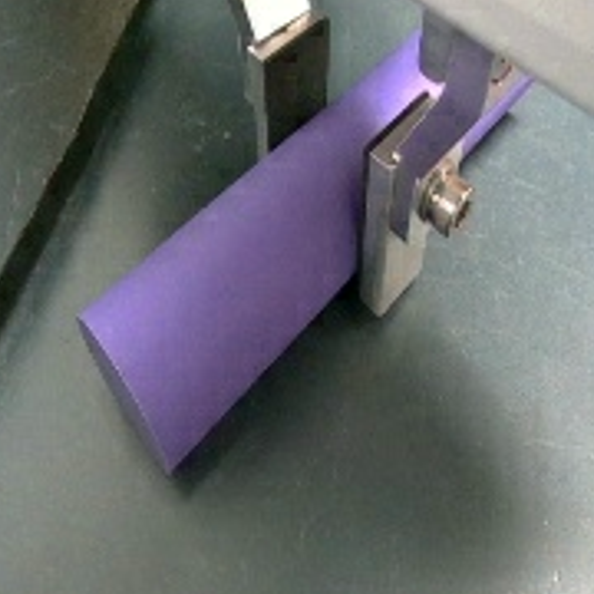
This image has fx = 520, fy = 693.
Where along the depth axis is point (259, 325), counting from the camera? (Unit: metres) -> 0.128 metres
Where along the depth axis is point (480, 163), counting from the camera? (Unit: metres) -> 0.171 metres
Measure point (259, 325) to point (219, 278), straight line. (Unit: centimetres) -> 1.3 centimetres
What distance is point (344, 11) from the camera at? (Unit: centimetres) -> 20.8 centimetres
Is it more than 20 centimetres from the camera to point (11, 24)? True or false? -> false
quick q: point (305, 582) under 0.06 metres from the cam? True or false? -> false
